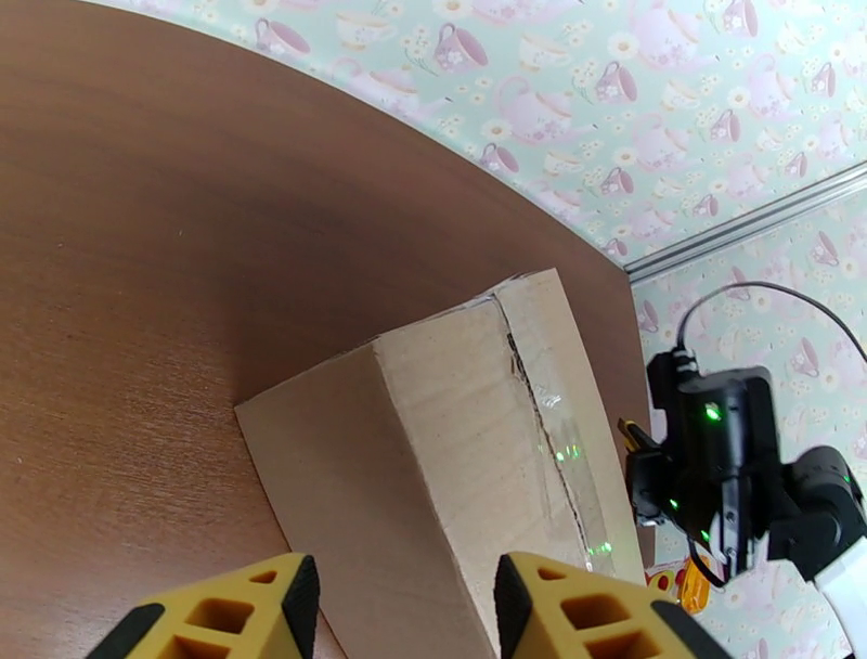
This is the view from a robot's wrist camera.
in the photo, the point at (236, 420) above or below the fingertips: above
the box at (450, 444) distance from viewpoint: 15.7 centimeters
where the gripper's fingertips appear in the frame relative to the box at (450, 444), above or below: below
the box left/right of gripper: right
